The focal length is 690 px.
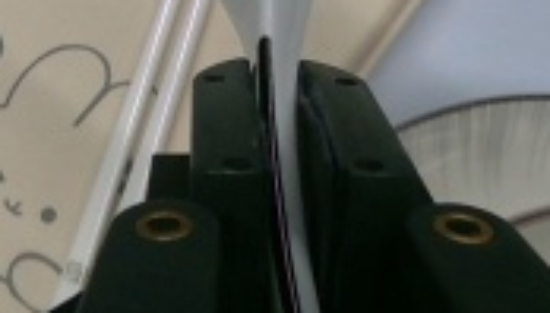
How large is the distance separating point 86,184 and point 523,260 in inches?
5.82

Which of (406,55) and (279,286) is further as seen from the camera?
(406,55)

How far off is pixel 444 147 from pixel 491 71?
5.0 centimetres

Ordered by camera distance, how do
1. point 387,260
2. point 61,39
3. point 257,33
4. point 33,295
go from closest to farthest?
point 387,260 < point 257,33 < point 33,295 < point 61,39

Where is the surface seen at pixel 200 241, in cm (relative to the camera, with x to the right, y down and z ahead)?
(-0.8, 0.9, 7.1)

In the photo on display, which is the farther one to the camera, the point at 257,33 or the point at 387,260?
the point at 257,33

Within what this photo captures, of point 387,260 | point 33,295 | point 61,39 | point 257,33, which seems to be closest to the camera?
point 387,260

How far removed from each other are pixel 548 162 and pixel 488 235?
12.8 cm

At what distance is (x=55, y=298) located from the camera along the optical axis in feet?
0.608

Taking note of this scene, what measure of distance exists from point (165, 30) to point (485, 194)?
106mm

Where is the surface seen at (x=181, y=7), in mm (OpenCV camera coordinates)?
(-30, -48, 216)

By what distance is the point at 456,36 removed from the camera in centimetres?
22.4

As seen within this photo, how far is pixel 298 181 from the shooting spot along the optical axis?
0.311ft

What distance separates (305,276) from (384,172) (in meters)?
0.017

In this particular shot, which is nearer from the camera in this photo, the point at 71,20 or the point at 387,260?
the point at 387,260

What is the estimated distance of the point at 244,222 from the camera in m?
0.081

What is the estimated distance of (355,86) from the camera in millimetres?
104

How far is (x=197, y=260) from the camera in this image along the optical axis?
0.224 feet

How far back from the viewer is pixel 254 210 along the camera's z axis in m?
0.081

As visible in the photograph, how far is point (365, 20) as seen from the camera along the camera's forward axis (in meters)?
0.219

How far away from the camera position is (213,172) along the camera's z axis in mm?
80

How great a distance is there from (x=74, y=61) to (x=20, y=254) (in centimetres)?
6.1

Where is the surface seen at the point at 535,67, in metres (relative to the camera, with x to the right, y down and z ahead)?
(0.082, -0.028, 0.223)
